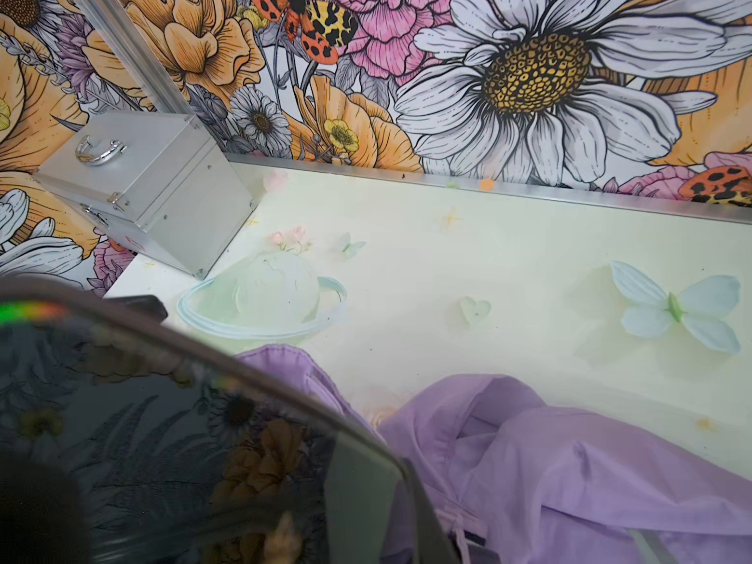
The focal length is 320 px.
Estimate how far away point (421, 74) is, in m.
0.401
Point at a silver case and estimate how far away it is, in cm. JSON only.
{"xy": [169, 200], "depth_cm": 43.4}
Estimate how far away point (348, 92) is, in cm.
46.6
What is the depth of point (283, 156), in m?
0.645
